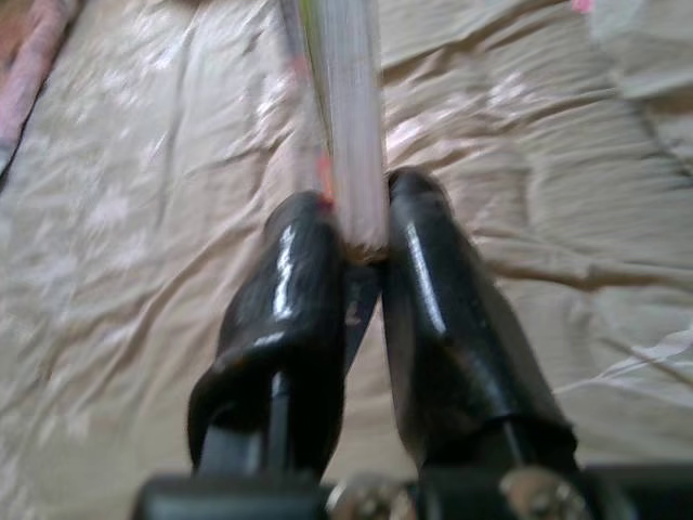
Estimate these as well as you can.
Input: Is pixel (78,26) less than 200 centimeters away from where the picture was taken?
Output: yes
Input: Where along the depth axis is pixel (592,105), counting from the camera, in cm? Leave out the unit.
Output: 43.2
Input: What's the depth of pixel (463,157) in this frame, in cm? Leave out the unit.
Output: 45.4
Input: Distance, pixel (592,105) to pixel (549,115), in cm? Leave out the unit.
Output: 4.1
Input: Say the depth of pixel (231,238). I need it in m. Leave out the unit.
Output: 0.505
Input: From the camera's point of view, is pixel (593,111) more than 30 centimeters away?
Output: yes
